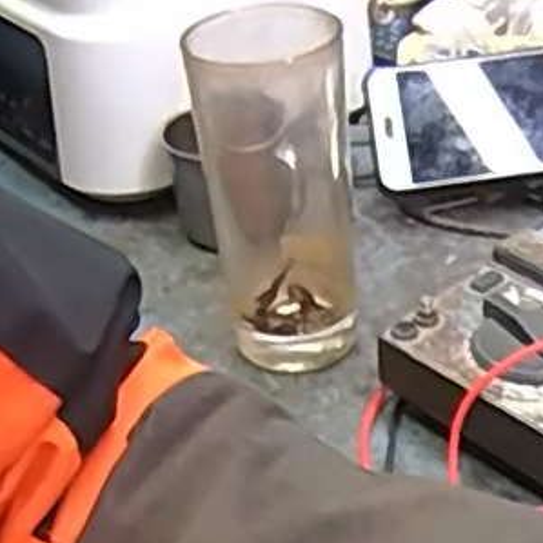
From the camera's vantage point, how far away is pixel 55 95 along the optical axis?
623 mm

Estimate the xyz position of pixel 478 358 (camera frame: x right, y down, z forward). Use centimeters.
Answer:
(8.5, 3.6, 44.1)

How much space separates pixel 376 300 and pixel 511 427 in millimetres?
155

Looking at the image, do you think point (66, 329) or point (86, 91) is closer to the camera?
point (66, 329)

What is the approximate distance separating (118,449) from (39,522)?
0.103ft

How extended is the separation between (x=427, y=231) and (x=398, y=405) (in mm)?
154

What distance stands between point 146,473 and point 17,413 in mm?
44

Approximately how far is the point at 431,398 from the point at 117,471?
0.525ft

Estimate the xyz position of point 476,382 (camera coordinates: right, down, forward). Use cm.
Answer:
(8.1, 4.4, 42.3)

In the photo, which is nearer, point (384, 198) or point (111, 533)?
point (111, 533)

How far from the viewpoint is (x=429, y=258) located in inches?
22.83

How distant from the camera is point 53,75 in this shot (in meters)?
0.62

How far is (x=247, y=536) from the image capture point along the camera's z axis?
0.30 m

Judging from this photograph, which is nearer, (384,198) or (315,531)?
(315,531)

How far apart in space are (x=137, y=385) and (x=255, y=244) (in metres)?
0.19

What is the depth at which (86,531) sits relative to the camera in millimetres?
323

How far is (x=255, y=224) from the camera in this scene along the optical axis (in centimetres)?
53.5

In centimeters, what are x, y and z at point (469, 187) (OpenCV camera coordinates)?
(11.2, -4.7, 61.1)

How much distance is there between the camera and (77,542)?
12.73 inches

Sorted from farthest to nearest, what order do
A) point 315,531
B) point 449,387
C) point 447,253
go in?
point 447,253 > point 449,387 > point 315,531

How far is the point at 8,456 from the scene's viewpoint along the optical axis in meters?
0.32

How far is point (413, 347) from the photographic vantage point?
448 millimetres

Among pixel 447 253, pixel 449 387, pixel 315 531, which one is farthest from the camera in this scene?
pixel 447 253
